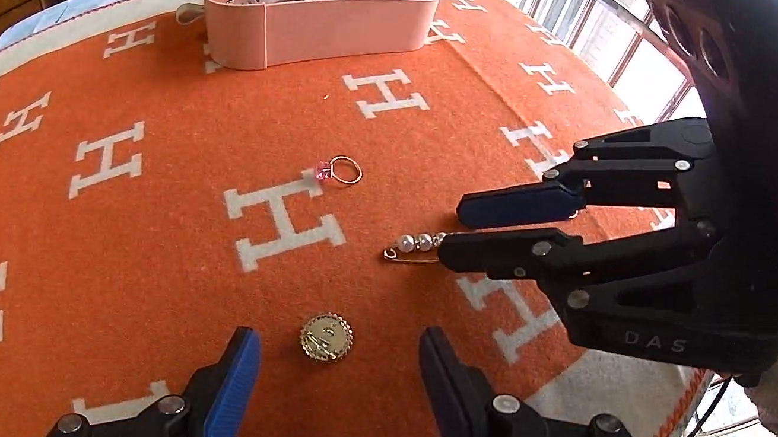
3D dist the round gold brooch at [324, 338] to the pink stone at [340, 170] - 9cm
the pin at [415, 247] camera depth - 16cm
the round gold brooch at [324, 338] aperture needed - 2cm
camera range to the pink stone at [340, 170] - 18cm
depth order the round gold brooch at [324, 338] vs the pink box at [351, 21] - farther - The pink box
